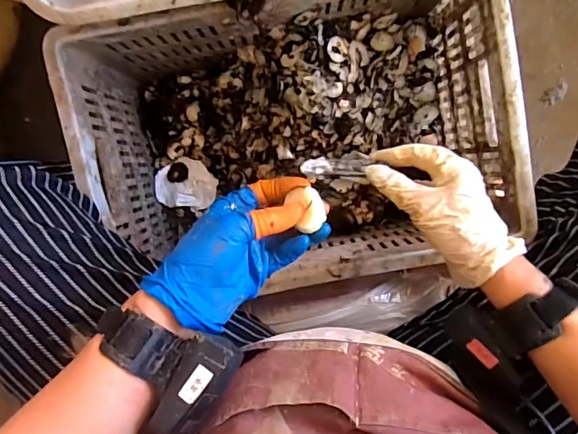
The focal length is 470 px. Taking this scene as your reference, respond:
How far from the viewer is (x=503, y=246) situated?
0.361 metres

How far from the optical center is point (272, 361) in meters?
0.354

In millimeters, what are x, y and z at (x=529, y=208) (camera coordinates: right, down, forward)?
(252, -9, 487)

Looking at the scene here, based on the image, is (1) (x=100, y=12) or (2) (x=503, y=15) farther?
(2) (x=503, y=15)

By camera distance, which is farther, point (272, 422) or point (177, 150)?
point (177, 150)

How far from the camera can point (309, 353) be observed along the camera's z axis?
0.358 m

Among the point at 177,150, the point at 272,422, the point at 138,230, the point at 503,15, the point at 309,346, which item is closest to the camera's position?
the point at 272,422

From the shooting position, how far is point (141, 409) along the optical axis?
0.315 meters

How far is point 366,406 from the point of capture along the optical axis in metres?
0.317

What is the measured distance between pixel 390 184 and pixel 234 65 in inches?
13.72

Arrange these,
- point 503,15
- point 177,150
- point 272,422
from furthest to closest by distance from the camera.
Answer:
1. point 177,150
2. point 503,15
3. point 272,422

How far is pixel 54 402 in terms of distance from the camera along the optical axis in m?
0.298

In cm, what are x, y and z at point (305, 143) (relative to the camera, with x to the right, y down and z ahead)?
(2.2, -9.5, 59.9)

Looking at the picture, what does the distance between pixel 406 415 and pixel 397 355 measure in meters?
0.069

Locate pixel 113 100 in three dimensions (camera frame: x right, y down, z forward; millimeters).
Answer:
(-224, -149, 598)

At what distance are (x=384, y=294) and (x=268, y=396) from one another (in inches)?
9.49

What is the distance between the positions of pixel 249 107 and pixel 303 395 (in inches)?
16.43

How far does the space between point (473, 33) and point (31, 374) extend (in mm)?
550

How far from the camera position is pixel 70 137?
48.5cm

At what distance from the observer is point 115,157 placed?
1.836 ft

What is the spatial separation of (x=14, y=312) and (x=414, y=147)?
34.6 cm

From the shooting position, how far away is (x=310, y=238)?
365 millimetres

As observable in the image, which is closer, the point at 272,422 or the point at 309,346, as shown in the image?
the point at 272,422
